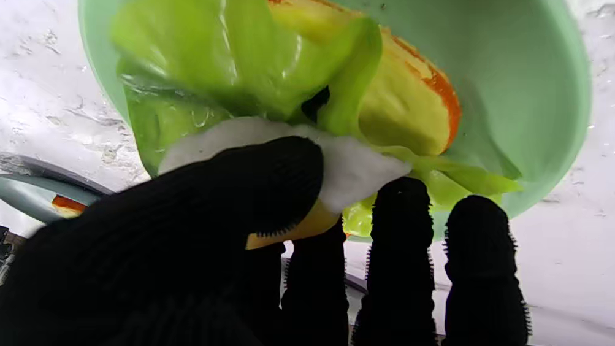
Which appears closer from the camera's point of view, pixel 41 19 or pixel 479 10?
pixel 479 10

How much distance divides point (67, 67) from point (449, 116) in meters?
0.19

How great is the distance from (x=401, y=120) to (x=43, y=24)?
0.17 meters

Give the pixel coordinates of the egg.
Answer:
(356, 165)

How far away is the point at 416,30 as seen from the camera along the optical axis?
0.341 ft

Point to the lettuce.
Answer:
[215, 48]

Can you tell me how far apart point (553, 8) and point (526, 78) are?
2.1cm

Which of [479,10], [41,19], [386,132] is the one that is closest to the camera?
[479,10]

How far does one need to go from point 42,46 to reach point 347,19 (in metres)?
0.17

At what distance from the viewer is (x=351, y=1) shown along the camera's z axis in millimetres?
104

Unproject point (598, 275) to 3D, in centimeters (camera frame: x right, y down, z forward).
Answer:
(18.4, 6.5, 20.2)

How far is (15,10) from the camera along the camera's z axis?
6.22 inches

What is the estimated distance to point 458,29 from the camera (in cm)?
9.8

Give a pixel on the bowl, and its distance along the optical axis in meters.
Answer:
(528, 67), 0.094 meters

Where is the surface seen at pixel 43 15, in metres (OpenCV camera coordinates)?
(-0.118, -0.070, 0.154)

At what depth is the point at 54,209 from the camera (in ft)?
1.32

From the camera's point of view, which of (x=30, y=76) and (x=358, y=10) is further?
(x=30, y=76)

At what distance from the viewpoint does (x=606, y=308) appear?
0.24 metres

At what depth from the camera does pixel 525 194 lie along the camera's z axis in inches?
4.92

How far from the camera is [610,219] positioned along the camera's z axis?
0.507ft
